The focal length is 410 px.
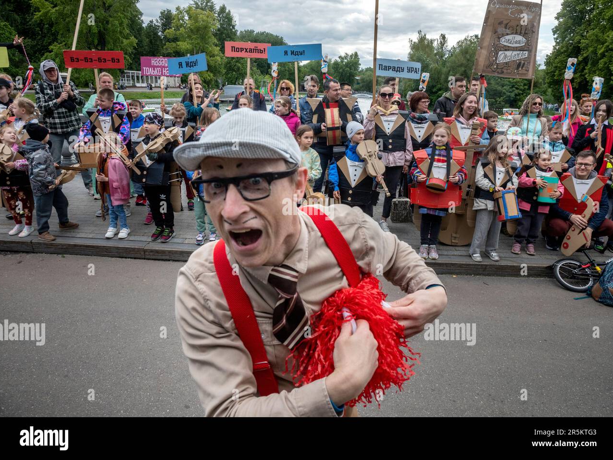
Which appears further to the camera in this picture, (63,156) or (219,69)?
(219,69)

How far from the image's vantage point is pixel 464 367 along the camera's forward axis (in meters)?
3.84

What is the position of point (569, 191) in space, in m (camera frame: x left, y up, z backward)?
(-4.12, 0.61, -6.36)

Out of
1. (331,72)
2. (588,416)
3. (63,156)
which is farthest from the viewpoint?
(331,72)

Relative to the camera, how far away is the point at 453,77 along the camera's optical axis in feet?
31.2

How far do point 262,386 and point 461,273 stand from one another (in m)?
5.28

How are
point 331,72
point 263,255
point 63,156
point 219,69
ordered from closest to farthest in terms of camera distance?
1. point 263,255
2. point 63,156
3. point 219,69
4. point 331,72

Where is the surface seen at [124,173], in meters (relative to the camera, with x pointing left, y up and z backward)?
(2.89, 0.89, -6.49)

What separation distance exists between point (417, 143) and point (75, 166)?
20.1ft

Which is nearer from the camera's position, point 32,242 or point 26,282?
point 26,282

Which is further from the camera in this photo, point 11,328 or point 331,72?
point 331,72

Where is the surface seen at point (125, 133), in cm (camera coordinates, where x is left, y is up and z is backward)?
(314, 167, -707)

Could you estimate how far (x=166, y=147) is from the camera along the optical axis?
6.44 metres

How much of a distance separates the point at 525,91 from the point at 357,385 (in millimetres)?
42006

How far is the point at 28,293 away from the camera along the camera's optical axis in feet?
16.7

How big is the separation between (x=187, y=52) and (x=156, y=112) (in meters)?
36.9

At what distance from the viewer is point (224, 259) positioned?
1.36 metres

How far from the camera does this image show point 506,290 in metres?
5.55

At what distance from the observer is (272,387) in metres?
1.43

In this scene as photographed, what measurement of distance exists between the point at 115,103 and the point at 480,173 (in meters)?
6.32

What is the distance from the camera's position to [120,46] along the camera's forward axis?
3144 cm

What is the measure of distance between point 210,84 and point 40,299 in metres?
41.5

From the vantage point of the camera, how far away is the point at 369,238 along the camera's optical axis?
162cm
